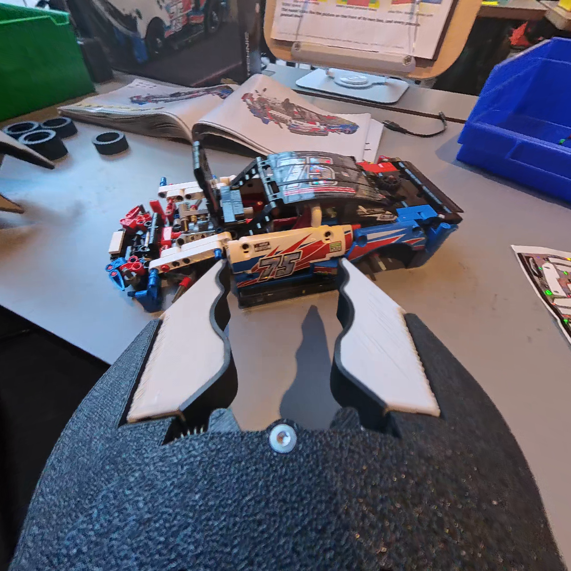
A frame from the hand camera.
Pixel 514,22 is more remote from the camera than pixel 95,370 by 893 mm.
From the viewpoint of this photo, pixel 502,311 is 202 mm away.
Measured from the camera, pixel 90,27 sits behind pixel 548,340 by 316 mm.
